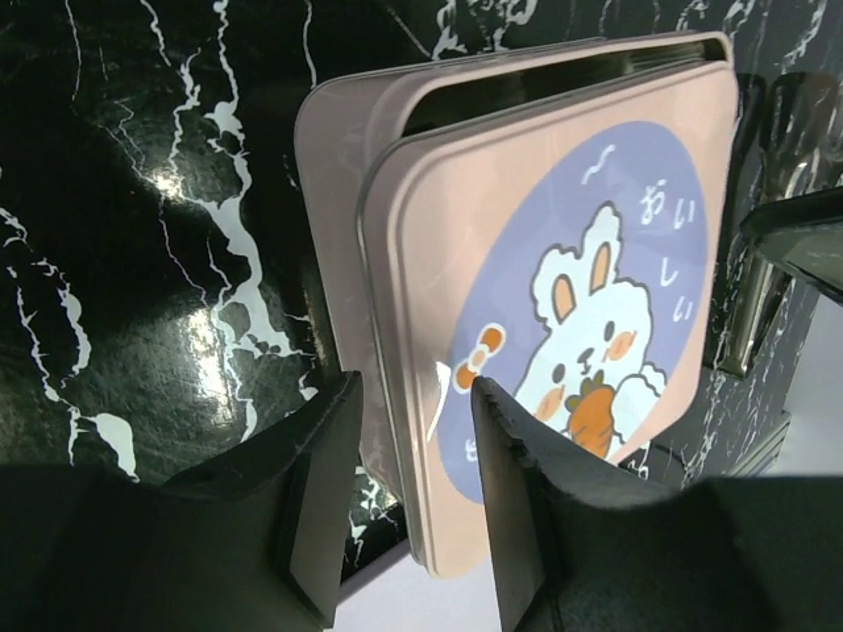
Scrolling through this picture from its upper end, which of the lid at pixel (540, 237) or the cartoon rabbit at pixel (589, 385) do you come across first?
the lid
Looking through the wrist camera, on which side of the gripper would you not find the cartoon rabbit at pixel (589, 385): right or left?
left
